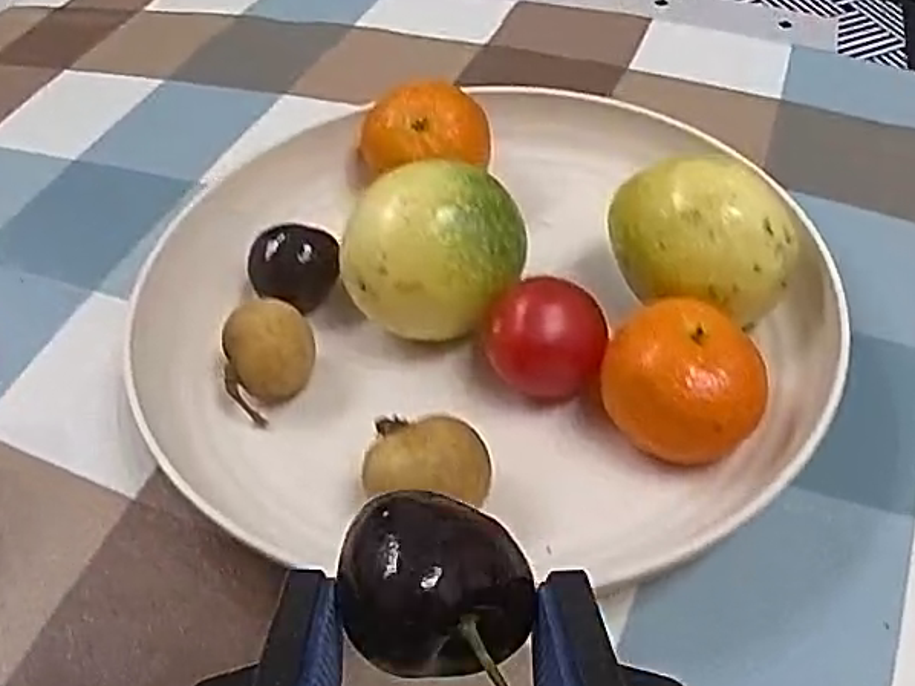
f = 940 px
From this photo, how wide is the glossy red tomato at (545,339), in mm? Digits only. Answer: 35
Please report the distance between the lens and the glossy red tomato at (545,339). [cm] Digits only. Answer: 27.4
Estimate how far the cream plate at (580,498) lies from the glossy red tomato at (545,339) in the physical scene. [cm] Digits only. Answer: 4.8
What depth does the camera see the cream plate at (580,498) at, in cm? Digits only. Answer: 27.0
